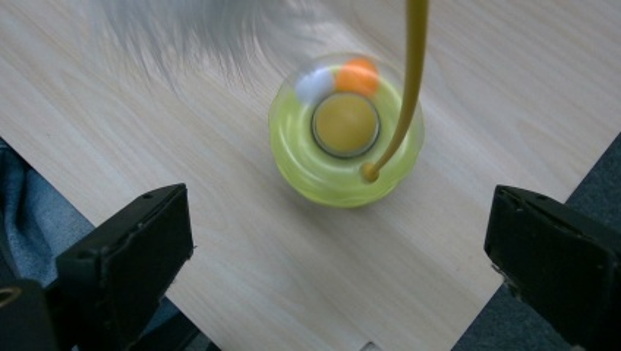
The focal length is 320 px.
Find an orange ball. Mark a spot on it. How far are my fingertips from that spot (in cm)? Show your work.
Where the fingertips would meet: at (335, 193), depth ≈ 11.2 cm
Orange ball: at (356, 79), depth ≈ 17.4 cm
Ahead = object depth − fingertip depth = 17.4 − 11.2 = 6.2 cm
Right of the fingertips ≈ 1.7 cm
Down from the fingertips ≈ -5.9 cm
Distance = √(ahead² + right² + down²) = √(6.2² + 1.7² + (-5.9)²) = 8.7 cm
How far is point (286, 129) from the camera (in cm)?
17.6
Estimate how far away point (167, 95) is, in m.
0.236
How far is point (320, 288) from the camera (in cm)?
21.4
